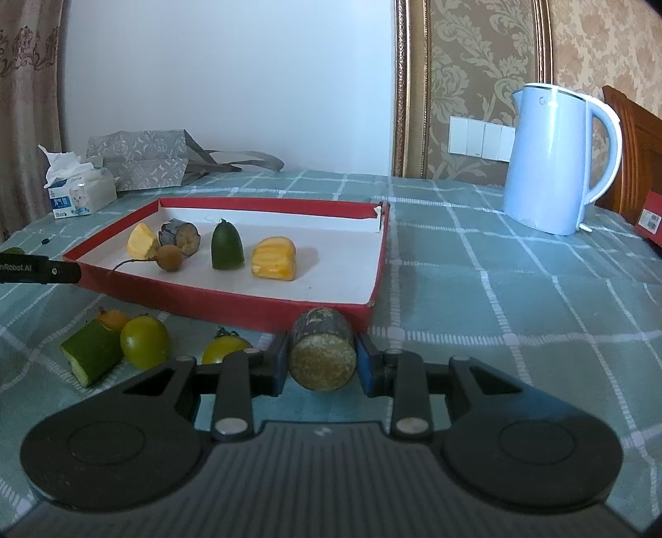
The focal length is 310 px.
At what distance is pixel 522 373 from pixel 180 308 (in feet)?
0.828

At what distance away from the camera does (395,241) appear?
1.141ft

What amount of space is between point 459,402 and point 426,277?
0.219m

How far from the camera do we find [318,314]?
0.446 ft

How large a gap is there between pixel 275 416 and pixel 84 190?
1.818ft

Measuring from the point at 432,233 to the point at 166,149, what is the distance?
20.49 inches

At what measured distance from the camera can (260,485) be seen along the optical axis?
0.133ft

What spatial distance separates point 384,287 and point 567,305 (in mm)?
186

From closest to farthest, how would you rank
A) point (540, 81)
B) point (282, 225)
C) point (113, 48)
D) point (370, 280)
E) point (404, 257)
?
point (370, 280) < point (404, 257) < point (282, 225) < point (540, 81) < point (113, 48)

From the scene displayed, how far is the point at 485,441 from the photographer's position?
47mm

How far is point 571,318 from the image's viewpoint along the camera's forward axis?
21.0cm

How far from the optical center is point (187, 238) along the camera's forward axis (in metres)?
0.302

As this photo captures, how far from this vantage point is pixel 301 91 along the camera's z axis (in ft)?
2.362

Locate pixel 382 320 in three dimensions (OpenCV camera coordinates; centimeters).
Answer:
(4.4, 4.2, 22.4)

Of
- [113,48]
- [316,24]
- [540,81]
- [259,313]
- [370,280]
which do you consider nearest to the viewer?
[259,313]

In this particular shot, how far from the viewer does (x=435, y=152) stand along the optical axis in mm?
658

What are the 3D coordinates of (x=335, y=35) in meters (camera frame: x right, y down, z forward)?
(0.033, -0.585, 0.635)

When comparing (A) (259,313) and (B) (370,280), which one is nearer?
(A) (259,313)

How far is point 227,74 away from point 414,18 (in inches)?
20.31

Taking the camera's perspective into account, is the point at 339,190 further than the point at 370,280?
Yes

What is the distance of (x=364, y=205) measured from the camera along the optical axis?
0.346 metres

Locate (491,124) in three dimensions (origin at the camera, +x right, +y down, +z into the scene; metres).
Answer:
(0.400, -0.329, 0.598)

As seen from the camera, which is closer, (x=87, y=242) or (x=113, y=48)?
(x=87, y=242)
